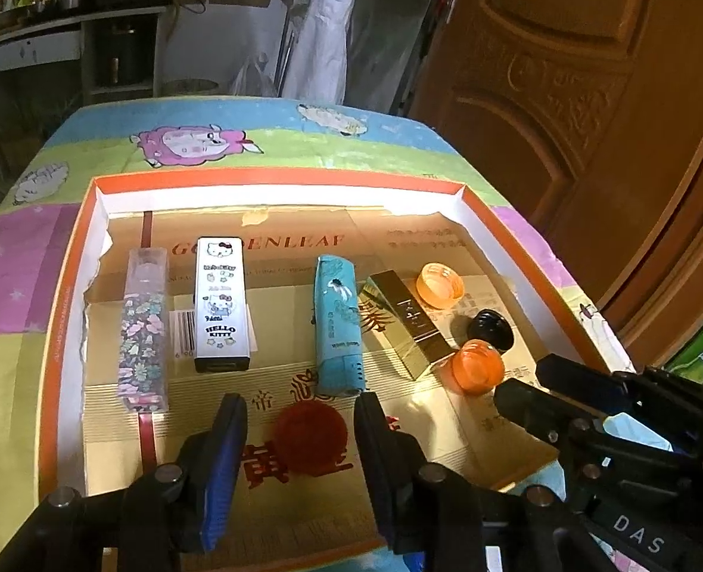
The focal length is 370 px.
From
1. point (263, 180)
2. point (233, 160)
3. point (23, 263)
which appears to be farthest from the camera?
point (233, 160)

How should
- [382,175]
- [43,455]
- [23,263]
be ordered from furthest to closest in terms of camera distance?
[382,175] > [23,263] > [43,455]

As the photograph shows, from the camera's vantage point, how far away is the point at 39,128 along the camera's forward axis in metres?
1.106

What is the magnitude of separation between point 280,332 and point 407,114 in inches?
44.72

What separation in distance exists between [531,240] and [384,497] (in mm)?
357

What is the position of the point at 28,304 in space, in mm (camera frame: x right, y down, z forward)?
(-177, 7, 143)

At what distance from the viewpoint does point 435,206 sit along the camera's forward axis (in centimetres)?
31.4

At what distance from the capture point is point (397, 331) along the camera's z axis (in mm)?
188

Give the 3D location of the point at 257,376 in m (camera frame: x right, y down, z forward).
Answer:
(-0.042, 0.041, 0.159)

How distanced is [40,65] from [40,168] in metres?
1.491

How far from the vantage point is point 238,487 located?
12.4 centimetres

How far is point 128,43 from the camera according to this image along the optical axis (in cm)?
107.1

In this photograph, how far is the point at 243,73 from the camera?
1.085 metres

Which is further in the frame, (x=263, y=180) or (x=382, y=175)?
(x=382, y=175)

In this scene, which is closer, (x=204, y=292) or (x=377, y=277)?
(x=204, y=292)

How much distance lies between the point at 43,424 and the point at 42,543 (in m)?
0.066

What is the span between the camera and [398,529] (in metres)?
0.067

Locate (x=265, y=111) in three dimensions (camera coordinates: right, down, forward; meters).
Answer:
(-0.103, -0.224, 0.419)

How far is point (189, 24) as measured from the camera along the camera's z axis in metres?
1.381

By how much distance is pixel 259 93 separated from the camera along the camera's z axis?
1149mm

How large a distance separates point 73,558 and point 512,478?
7.40 inches

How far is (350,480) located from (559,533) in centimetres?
10.1

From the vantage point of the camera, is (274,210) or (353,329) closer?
(353,329)
